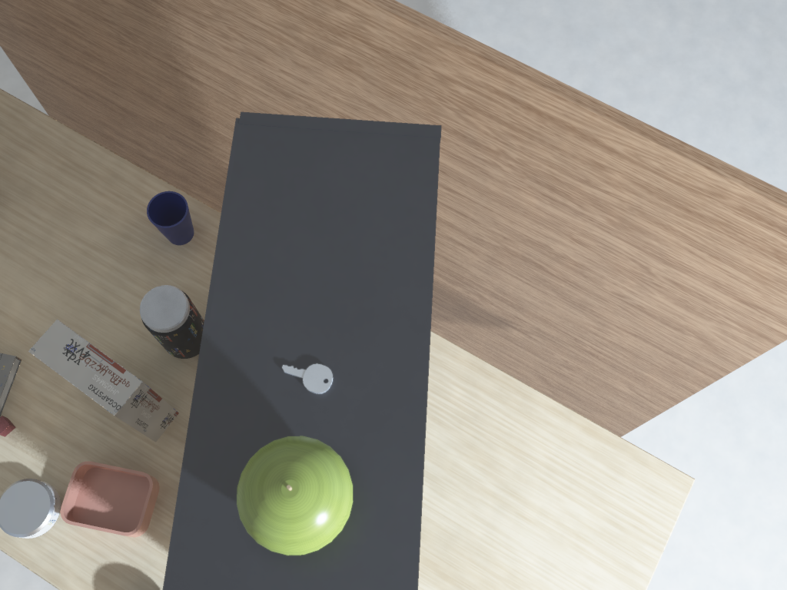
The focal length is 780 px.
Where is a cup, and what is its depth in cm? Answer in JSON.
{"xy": [170, 214], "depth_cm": 133.4}
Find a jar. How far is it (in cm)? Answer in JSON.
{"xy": [173, 320], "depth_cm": 114.3}
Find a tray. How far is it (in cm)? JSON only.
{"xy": [110, 498], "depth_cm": 119.7}
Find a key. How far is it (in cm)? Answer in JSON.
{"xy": [313, 377], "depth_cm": 61.7}
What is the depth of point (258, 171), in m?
0.683
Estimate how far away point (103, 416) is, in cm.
124.4
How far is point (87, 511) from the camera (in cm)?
119.0
